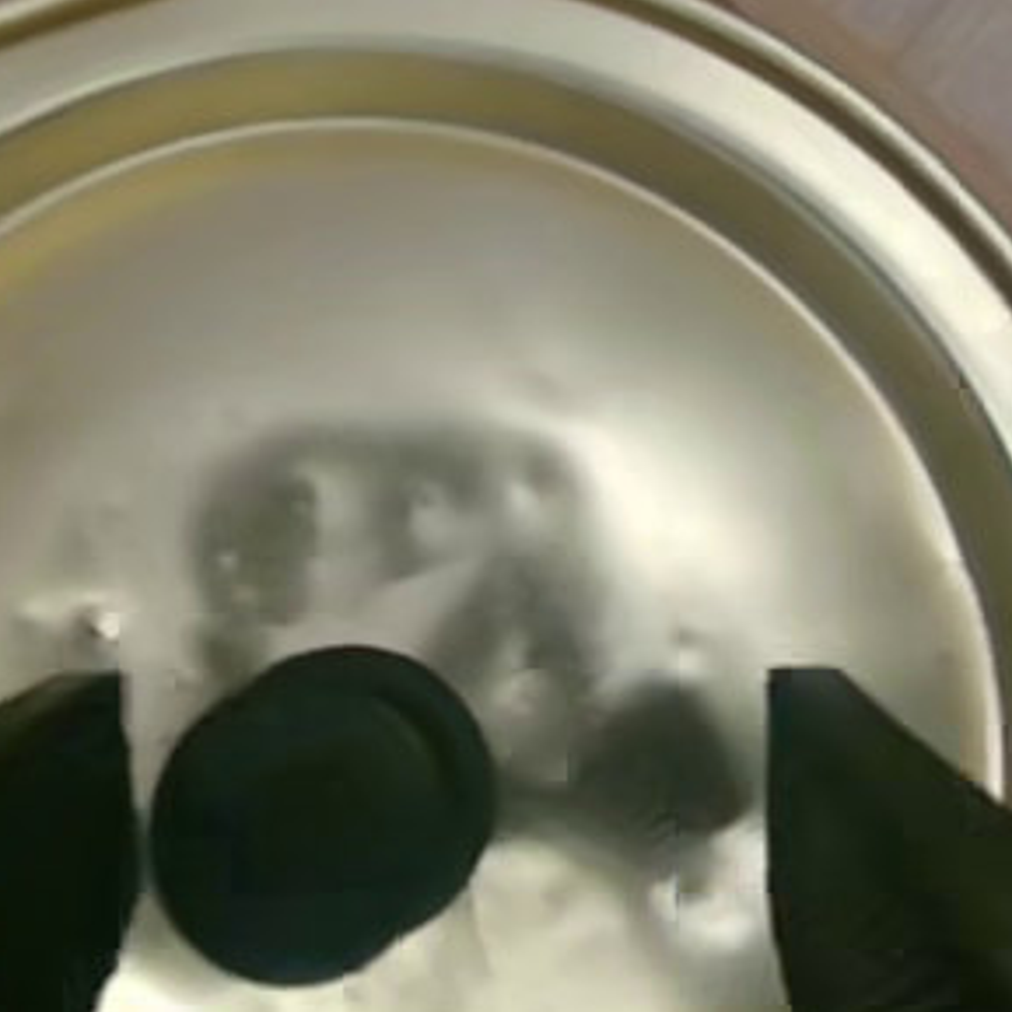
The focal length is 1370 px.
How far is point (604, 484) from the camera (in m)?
0.135
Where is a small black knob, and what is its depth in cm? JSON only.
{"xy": [323, 817], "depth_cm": 10.6}
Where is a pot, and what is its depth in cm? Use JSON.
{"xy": [236, 302], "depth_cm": 13.9}
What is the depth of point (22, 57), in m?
0.136
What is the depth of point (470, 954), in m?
0.126
